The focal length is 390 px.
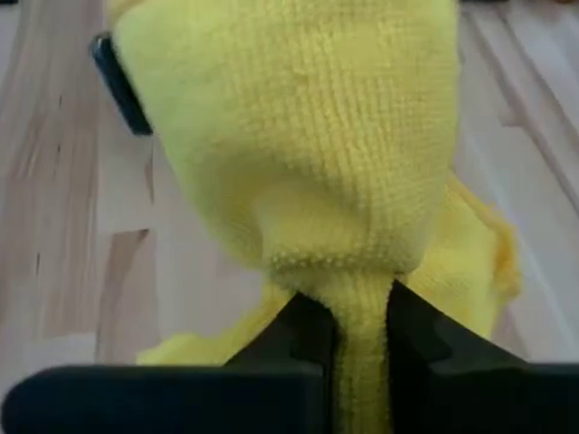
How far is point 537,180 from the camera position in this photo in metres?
0.371

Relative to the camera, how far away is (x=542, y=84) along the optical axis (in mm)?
434

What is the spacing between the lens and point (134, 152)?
1.157ft

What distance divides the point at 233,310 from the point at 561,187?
0.337m

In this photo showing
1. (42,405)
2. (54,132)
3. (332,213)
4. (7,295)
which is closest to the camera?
(42,405)

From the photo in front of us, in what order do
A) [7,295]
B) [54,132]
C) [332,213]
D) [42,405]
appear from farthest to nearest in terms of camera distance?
[54,132], [7,295], [332,213], [42,405]

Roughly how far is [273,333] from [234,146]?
0.037 meters

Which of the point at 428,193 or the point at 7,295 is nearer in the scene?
the point at 428,193

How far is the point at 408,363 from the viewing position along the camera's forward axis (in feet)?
0.210

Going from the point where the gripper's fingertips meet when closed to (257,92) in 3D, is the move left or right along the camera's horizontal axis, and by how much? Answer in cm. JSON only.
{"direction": "left", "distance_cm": 2.4}

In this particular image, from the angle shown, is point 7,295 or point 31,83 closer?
point 7,295

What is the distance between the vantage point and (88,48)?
1.321 feet

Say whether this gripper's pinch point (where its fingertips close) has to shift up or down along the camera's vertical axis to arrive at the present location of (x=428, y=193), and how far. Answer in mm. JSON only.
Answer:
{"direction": "up", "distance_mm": 24}

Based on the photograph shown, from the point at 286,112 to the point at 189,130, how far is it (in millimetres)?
23

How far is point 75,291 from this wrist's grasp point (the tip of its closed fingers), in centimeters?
25.8

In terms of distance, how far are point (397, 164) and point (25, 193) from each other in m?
0.343

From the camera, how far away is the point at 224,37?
0.077 metres

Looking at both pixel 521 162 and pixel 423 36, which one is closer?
pixel 423 36

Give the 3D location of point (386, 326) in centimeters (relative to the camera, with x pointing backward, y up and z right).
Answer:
(-7.4, -2.1, 1.9)

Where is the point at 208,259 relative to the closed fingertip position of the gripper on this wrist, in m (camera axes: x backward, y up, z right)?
(-0.204, -0.015, -0.082)

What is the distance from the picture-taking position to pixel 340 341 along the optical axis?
75 mm

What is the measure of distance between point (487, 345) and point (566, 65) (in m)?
0.542

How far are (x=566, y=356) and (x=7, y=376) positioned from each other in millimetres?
406

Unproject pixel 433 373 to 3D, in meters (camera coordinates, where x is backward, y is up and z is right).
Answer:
(-0.054, -0.022, 0.021)

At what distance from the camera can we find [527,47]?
462 millimetres

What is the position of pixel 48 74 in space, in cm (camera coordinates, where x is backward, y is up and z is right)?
(-38.5, 13.6, -22.8)

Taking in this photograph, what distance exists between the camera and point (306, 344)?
0.204ft
